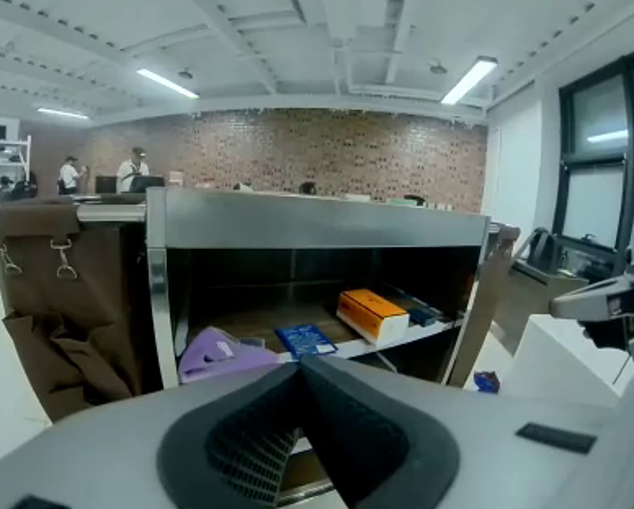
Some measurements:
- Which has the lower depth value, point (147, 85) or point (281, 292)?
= point (281, 292)
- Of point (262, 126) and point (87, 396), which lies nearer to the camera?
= point (87, 396)
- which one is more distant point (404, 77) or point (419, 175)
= point (419, 175)
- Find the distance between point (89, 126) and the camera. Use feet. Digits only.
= 11.5
